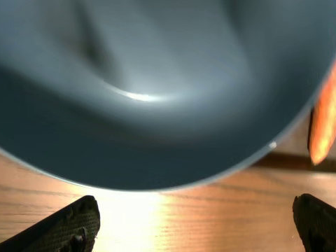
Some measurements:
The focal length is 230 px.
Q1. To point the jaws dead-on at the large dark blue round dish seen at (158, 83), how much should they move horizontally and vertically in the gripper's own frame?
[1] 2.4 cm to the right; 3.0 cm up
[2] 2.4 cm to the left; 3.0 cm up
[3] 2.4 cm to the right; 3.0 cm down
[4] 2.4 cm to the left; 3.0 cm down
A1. [2] 2.4 cm to the left; 3.0 cm up

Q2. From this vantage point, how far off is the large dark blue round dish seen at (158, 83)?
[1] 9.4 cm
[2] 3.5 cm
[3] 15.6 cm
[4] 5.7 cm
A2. [3] 15.6 cm

